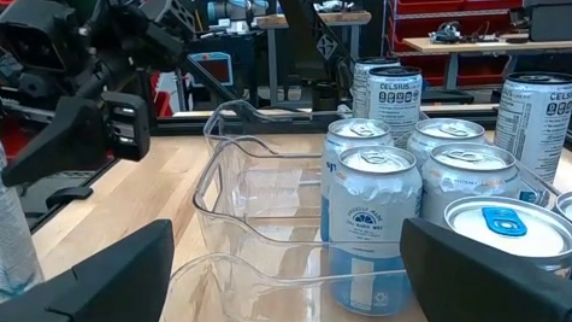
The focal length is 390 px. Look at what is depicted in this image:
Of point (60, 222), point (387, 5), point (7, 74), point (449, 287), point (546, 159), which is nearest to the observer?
point (449, 287)

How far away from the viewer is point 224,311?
1.045 ft

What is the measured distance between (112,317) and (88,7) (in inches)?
13.86

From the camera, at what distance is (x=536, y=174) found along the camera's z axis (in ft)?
1.260

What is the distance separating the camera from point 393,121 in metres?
0.422

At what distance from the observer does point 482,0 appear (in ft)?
10.886

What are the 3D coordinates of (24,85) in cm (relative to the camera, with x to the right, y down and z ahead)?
(-21.4, -6.2, 30.1)

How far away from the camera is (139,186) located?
54.8cm

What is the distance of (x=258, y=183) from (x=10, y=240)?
324 millimetres

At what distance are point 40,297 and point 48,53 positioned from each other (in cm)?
29.3

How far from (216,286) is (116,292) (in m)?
0.294

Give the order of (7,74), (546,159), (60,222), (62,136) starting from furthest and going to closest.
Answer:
(60,222), (546,159), (7,74), (62,136)

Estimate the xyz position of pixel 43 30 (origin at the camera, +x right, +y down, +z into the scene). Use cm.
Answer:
(-18.0, -9.7, 27.4)

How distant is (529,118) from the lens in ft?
1.223

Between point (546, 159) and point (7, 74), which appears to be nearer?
point (7, 74)

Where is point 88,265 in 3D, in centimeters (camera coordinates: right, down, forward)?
(-3.8, 2.0, 7.2)

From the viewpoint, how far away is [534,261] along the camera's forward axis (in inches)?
6.39

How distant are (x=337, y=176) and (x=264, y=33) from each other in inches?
122.64

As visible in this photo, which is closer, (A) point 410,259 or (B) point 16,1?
(A) point 410,259

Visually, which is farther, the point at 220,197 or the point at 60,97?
the point at 220,197

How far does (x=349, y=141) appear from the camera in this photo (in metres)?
0.331

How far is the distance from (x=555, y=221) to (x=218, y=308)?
0.805 ft

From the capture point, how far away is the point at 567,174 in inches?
21.89
